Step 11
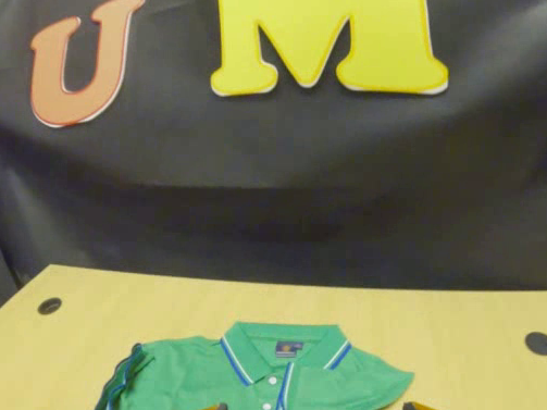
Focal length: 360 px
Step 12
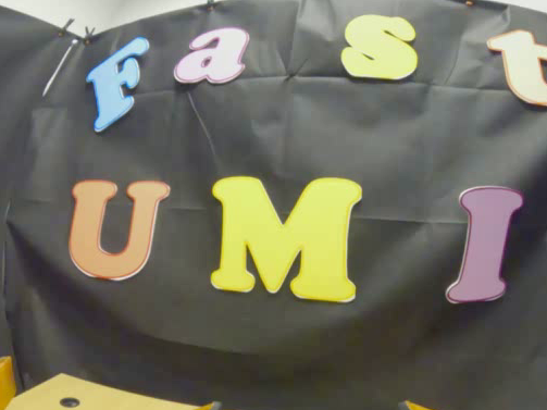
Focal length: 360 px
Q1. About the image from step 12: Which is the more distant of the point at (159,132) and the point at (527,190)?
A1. point at (159,132)

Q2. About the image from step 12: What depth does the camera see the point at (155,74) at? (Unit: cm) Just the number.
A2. 97

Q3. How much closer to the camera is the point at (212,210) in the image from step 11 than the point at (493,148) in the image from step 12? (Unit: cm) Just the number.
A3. 10

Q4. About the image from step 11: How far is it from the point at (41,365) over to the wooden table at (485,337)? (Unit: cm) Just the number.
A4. 66

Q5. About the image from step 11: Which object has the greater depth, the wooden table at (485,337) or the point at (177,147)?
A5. point at (177,147)

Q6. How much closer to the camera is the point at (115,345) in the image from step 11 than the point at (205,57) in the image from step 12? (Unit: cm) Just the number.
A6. 51

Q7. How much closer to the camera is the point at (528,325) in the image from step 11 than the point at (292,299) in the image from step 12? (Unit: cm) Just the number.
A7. 37

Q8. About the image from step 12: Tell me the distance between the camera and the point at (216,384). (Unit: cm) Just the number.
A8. 79

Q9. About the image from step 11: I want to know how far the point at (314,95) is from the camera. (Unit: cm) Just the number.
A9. 48

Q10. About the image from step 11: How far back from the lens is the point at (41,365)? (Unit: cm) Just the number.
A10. 38

